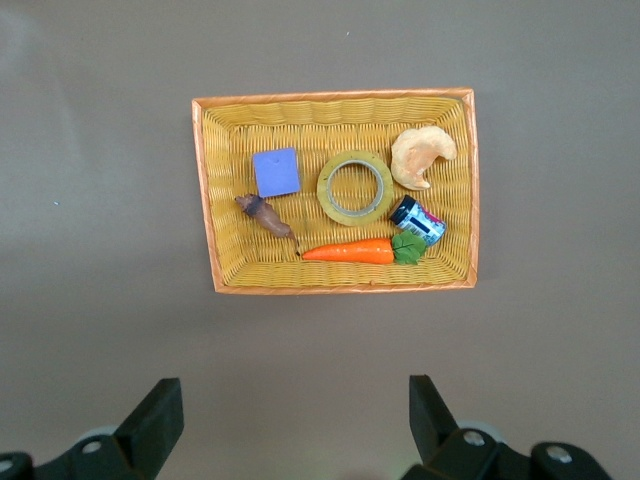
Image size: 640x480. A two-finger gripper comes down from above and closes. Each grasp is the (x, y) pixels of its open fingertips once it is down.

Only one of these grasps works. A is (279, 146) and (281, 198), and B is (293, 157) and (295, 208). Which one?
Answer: A

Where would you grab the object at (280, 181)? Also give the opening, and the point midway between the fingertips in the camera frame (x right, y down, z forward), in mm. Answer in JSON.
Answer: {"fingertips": [[249, 170], [307, 176]], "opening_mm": 87, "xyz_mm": [-65, -101, 575]}

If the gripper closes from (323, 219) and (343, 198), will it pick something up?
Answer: Yes

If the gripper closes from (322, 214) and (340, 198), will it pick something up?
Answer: Yes

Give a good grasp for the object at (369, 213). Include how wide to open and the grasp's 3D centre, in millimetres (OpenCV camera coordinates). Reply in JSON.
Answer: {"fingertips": [[358, 174], [367, 146]], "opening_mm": 43, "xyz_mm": [62, -123, 587]}

